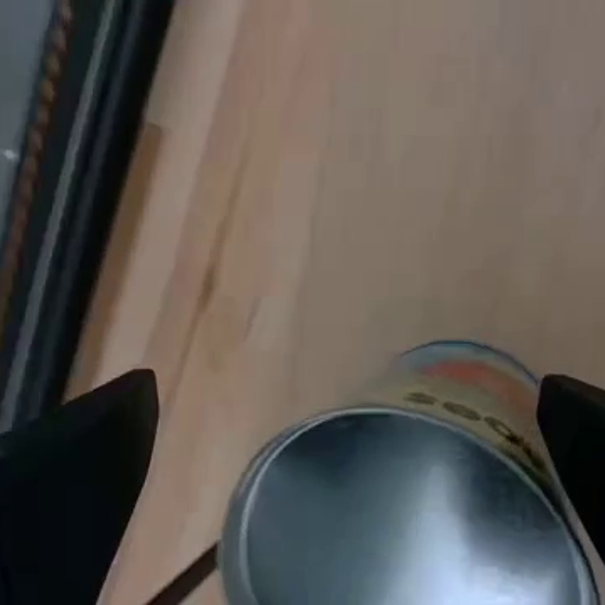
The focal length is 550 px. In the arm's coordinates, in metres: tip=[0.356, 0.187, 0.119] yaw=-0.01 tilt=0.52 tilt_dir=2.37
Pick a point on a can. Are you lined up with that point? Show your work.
Can: pixel (406, 504)
Spot straight below the gripper: (363, 402)
Offset right in the image: about 0.007 m
Offset up in the image: about -0.021 m
Image right, in the arm's axes = (cos(yaw), sin(yaw)) = (cos(-0.01), sin(-0.01)) = (1.000, -0.010)
Image up, in the arm's axes = (-sin(yaw), cos(yaw)) = (0.010, 1.000)
Move = offset right * image right + offset up * image up = 0.007 * (1.000, -0.010) + (-0.021) * (0.010, 1.000) = (0.007, -0.021) m
New position = tip + move = (0.356, 0.187) + (0.007, -0.021) = (0.363, 0.166) m
Length of the move = sqrt(0.007^2 + (-0.021)^2) = 0.022 m
Lined up (within 0.02 m)? 0.022 >= 0.02, so no
